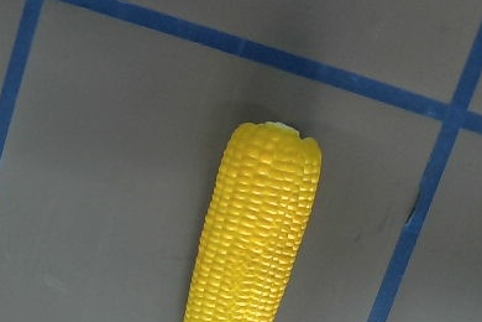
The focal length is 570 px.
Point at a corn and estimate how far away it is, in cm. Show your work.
Location: (268, 172)
Opposite edges: (193, 274), (280, 298)
Size in pixels = √((280 - 193)² + (298 - 274)²) = 90 px
Real size ≈ 4.6 cm
Depth = focal length · real size / size in pixels = 570 · 4.6 / 90 = 29.1 cm
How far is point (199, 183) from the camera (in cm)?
32.2
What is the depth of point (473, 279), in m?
0.32
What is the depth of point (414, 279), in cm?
32.0
